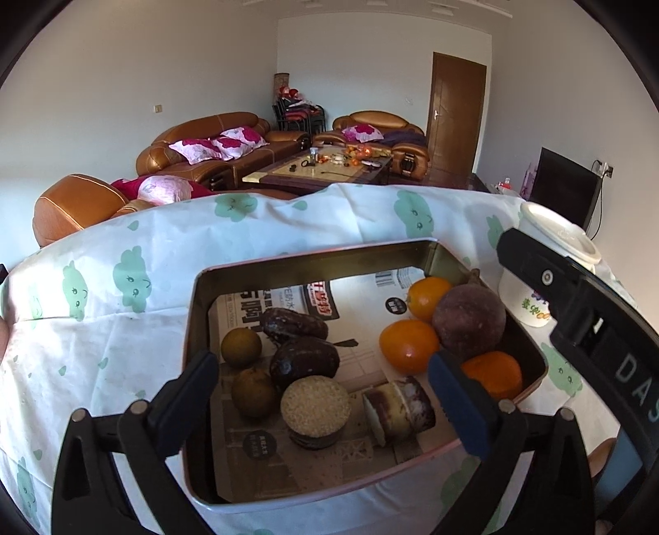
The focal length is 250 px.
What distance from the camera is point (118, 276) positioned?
182 millimetres

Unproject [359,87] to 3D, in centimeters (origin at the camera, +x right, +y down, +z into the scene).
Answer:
(59.0, -308.8, 309.3)

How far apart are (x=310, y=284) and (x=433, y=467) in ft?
0.521

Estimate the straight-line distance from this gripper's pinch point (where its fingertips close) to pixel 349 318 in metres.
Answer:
0.063

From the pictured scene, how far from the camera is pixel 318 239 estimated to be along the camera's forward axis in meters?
0.206

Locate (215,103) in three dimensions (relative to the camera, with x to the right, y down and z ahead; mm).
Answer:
(-1351, -2256, 2382)

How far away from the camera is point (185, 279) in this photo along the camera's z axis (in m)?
0.198

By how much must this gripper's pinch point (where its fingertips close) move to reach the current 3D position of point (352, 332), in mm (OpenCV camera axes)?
(22, 2, 49)

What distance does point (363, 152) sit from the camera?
179.1 centimetres

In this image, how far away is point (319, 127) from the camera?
3486mm

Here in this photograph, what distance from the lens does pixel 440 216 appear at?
0.237 meters

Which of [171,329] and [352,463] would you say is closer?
[352,463]

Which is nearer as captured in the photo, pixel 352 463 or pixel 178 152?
pixel 352 463

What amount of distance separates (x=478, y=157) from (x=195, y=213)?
4.487m

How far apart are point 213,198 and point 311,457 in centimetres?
23.0

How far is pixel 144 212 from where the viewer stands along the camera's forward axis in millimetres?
200

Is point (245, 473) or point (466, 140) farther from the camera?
point (466, 140)

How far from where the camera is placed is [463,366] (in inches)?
5.06

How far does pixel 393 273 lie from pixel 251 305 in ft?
0.409

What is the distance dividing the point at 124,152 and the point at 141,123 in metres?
0.355

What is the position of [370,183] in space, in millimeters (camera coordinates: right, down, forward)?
(304, -613, 1471)

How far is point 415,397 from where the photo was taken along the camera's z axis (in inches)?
4.17

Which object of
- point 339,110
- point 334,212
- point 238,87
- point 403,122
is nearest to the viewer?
point 334,212

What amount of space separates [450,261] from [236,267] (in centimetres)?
16.5

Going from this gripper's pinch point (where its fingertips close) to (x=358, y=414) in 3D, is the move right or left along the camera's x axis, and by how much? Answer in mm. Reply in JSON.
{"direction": "right", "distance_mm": 21}

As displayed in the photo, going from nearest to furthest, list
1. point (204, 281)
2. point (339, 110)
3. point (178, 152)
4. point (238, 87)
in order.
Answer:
point (204, 281), point (178, 152), point (238, 87), point (339, 110)

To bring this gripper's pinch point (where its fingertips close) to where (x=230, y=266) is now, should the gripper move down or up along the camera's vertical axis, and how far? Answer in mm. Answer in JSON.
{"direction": "up", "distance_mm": 45}
